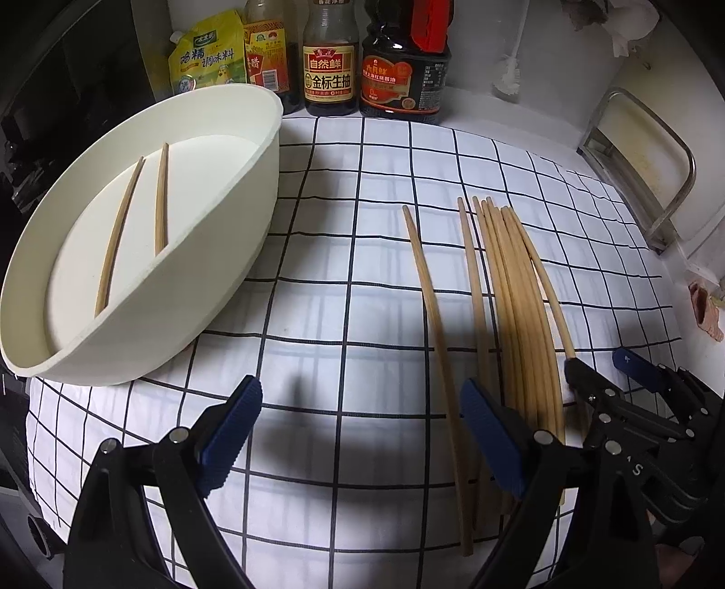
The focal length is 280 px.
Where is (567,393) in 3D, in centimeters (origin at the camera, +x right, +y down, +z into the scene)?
(13.9, 6.0, 14.3)

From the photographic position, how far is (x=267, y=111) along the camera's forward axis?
160 millimetres

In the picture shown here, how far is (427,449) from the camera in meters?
0.129

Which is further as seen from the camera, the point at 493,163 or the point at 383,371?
the point at 493,163

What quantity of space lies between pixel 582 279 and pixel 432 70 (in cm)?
25.2

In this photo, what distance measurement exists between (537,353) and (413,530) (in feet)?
0.429

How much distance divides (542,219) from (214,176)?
29.6 cm

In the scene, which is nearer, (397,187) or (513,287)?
(513,287)

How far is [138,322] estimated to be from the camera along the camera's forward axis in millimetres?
86

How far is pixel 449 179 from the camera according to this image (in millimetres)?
228

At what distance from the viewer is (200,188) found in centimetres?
18.1

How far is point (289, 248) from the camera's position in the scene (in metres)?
0.184

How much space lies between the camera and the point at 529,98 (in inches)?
10.87

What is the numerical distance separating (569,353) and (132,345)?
0.258m

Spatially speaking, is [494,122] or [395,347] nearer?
[395,347]

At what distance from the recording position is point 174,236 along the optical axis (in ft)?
0.513

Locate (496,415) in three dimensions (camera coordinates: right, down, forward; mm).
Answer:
(45, 37, 80)

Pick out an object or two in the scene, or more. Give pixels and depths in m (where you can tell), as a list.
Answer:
- white oval tray (235,253): 0.129 m
- checked cloth (344,253): 0.183 m
- yellow seasoning pouch (204,54)
